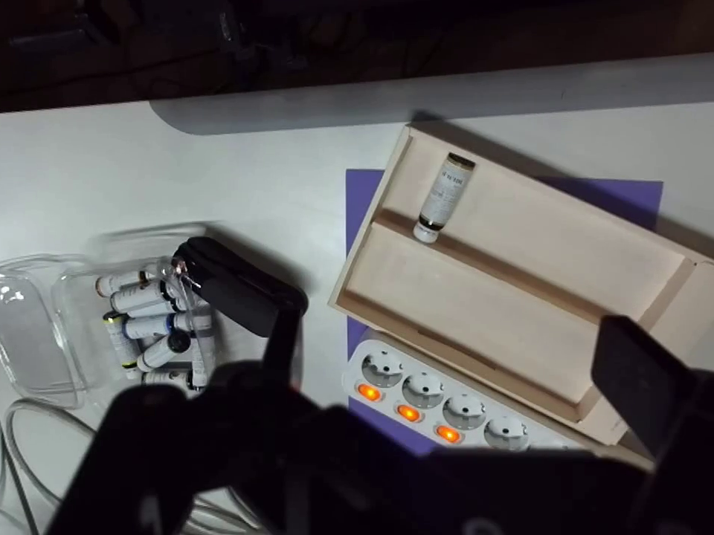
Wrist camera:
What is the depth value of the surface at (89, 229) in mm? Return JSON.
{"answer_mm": 564}

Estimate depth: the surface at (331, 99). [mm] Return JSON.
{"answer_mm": 467}

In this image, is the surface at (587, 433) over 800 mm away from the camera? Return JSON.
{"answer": false}

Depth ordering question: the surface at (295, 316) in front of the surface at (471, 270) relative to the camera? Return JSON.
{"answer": true}

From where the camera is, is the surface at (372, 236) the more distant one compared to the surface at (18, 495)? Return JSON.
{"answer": false}

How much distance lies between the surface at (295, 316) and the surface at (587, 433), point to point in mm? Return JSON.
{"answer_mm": 431}

